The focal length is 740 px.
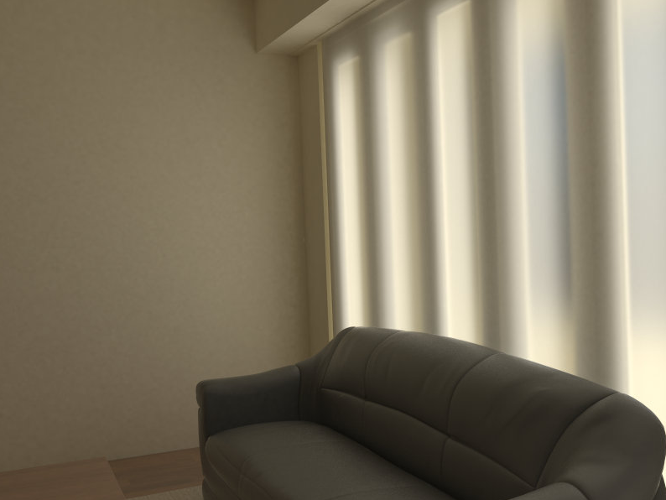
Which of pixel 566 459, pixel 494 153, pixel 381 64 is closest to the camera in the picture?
pixel 566 459

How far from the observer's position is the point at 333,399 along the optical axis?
3.69 metres

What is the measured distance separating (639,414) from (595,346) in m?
0.46

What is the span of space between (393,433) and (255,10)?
3103mm

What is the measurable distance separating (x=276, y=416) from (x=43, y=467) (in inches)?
48.9

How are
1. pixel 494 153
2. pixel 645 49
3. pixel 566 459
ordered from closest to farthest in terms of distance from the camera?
pixel 566 459 → pixel 645 49 → pixel 494 153

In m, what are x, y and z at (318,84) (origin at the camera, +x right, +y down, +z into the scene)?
(-0.10, -1.07, 4.82)

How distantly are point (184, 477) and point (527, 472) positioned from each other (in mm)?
2481

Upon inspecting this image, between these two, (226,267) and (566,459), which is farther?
(226,267)

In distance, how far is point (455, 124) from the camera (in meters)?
3.39

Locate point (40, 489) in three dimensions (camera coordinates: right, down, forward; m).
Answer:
(-1.09, 0.89, 2.74)

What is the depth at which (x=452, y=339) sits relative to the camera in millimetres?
3123

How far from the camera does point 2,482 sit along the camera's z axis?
2.83 meters

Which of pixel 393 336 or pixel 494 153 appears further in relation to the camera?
pixel 393 336

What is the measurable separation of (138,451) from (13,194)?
5.86ft

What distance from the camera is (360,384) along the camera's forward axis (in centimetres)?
344

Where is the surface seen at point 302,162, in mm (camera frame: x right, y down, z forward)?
(-213, -606, 5136)

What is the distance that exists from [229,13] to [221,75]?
0.42 metres

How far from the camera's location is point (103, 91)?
4595 mm

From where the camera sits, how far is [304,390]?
3926 millimetres

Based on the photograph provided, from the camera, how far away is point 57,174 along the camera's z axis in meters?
4.49

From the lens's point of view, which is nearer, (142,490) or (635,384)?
(635,384)

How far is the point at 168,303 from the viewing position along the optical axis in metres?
4.78
